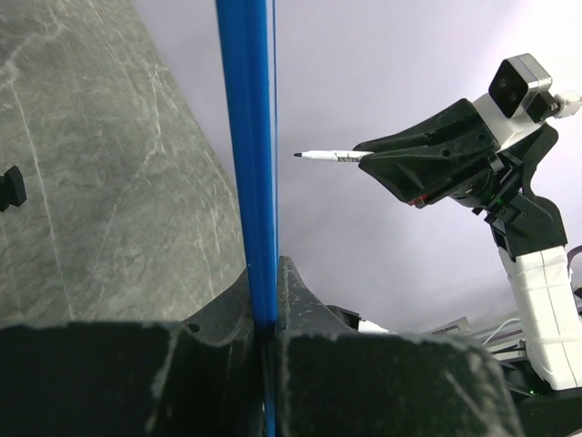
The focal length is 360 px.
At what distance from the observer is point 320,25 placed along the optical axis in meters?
0.668

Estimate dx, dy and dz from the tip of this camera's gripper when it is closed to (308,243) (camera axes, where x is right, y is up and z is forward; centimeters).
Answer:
(4.8, -3.2, 63.8)

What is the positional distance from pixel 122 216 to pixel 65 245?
0.294 feet

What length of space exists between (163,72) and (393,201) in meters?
0.520

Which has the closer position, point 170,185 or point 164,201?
point 164,201

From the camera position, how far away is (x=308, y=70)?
692mm

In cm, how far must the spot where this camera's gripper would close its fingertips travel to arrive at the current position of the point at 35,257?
25.5

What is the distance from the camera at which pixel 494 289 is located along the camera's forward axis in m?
0.756

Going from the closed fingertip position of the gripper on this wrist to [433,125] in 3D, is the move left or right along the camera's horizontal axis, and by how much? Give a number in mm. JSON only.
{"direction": "right", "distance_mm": 144}

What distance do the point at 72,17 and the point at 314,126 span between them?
42.9cm

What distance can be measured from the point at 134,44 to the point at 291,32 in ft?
0.943

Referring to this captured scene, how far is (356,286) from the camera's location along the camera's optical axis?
0.798 m

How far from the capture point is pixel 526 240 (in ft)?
1.323

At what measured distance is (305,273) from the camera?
80.9 centimetres

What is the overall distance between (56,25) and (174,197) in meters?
0.260

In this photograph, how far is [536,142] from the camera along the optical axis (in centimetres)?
38.5

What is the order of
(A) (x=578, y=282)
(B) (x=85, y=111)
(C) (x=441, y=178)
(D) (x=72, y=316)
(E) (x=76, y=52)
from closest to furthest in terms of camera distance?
1. (D) (x=72, y=316)
2. (C) (x=441, y=178)
3. (B) (x=85, y=111)
4. (E) (x=76, y=52)
5. (A) (x=578, y=282)

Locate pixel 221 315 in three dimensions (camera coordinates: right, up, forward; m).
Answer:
(-0.016, -0.023, 0.085)

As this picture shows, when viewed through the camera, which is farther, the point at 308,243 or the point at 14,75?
the point at 308,243

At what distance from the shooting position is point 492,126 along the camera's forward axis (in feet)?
1.091

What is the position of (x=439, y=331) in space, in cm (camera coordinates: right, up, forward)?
(33.6, -24.8, 79.2)

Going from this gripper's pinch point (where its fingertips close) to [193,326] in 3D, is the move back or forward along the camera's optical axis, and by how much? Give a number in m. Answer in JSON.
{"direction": "back", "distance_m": 0.074}

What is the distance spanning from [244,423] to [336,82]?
0.697 meters

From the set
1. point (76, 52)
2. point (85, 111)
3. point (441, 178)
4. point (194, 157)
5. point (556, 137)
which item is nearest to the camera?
point (441, 178)

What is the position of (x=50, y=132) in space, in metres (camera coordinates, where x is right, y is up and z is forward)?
(-0.249, 0.092, 0.367)

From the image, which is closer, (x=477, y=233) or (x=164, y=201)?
(x=164, y=201)

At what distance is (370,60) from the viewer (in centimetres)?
67.0
